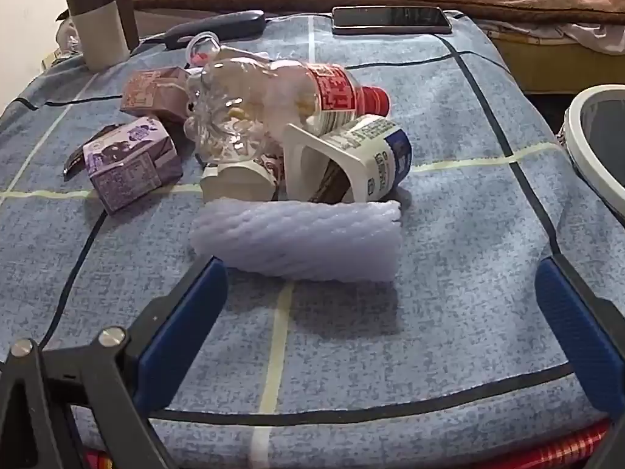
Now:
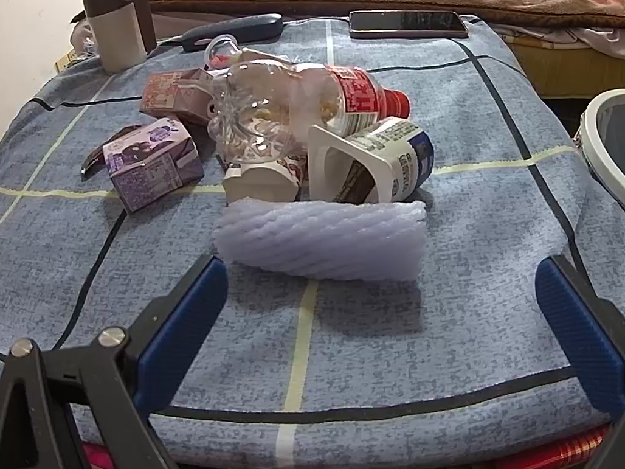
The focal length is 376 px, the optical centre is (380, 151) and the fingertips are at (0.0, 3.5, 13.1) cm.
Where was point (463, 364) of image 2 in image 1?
[440, 366]
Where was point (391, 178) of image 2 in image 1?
[366, 177]
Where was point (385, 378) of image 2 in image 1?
[361, 380]
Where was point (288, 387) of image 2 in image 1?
[264, 389]
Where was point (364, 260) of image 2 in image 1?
[339, 261]
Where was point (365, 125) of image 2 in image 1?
[342, 122]
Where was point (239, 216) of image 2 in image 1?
[215, 217]
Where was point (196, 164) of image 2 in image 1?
[174, 164]
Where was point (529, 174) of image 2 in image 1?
[511, 171]
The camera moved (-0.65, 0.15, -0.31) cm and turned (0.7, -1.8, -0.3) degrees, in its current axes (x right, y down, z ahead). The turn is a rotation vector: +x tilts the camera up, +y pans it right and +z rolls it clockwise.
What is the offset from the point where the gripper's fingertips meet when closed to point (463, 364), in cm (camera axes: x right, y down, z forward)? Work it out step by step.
In image 1: (440, 366)
Lens distortion: too large to triangulate
Depth by eye ≈ 14.4 cm
Right of the camera ≈ 3.7 cm
Down from the camera ≈ 9.4 cm
Offset = (right, down, depth) - fingertips = (3.7, 9.4, 14.4) - (0.0, 3.5, 13.1) = (3.7, 5.9, 1.3) cm
Is that point where the fingertips would close? no
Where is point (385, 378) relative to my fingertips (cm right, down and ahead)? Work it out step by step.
In image 1: (361, 380)
Lens distortion: too large to triangulate
Depth by eye ≈ 14.1 cm
Right of the camera ≈ 0.2 cm
Down from the camera ≈ 9.8 cm
Offset = (right, down, depth) - fingertips = (0.2, 9.8, 14.1) - (0.0, 3.5, 13.1) = (0.2, 6.3, 1.0) cm
Is that point where the fingertips would close? no
